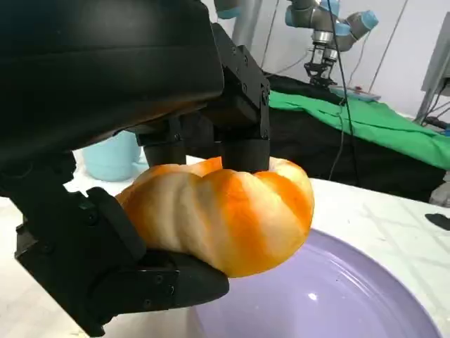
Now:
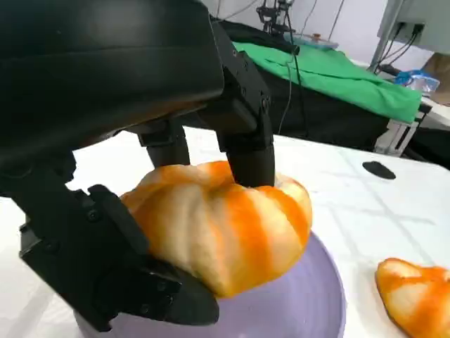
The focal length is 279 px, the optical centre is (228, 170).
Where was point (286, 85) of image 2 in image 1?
[338, 134]
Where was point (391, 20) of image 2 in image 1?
[436, 75]
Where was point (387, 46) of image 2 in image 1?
[434, 99]
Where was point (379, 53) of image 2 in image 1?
[425, 106]
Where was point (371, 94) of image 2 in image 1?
[426, 146]
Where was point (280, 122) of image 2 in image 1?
[330, 169]
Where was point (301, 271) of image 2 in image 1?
[388, 317]
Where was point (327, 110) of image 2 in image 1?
[379, 159]
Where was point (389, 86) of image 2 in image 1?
[442, 138]
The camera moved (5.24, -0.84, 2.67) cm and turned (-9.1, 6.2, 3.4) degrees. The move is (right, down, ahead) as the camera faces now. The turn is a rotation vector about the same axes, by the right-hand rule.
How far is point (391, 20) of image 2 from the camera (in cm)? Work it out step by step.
In image 1: (436, 75)
Lens distortion: small
With the camera's turn undone = (436, 75) rotated by (9.1, -6.2, -3.4) degrees = (398, 20)
Shift in x = 398 - 391 = 7 px, too small to triangulate
Estimated depth ≈ 116.3 cm
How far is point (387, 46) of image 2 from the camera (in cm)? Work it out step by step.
In image 1: (434, 99)
Lens distortion: small
With the camera's turn undone = (434, 99) rotated by (9.1, -6.2, -3.4) degrees = (395, 45)
Shift in x = 395 - 387 = 8 px, too small to triangulate
Estimated depth ≈ 123.4 cm
